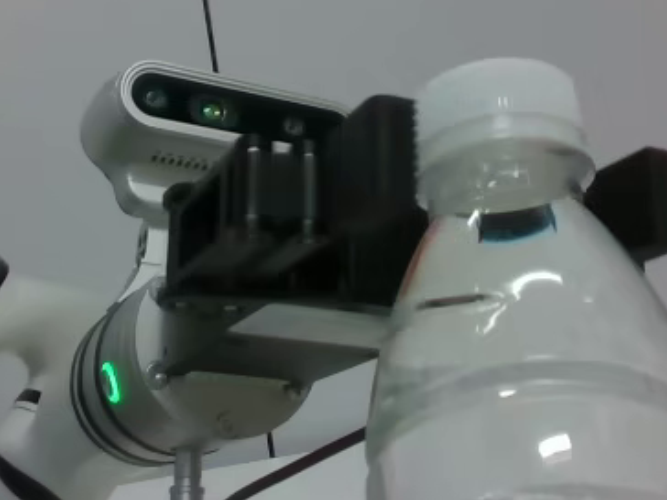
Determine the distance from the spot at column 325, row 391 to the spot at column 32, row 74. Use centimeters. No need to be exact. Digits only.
31

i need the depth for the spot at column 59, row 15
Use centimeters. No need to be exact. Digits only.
76

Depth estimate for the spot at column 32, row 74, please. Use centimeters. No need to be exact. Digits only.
76

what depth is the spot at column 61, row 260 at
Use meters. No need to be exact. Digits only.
0.79

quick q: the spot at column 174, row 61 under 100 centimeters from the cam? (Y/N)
Y

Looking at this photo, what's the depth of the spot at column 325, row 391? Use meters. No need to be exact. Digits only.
0.84

